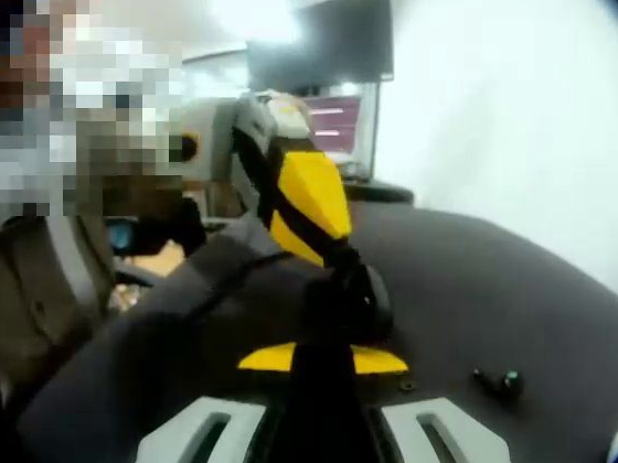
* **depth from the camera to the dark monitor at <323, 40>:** 24.9 inches.
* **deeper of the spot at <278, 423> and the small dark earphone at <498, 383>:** The small dark earphone at <498, 383>.
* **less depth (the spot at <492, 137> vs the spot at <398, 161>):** The spot at <492, 137>.
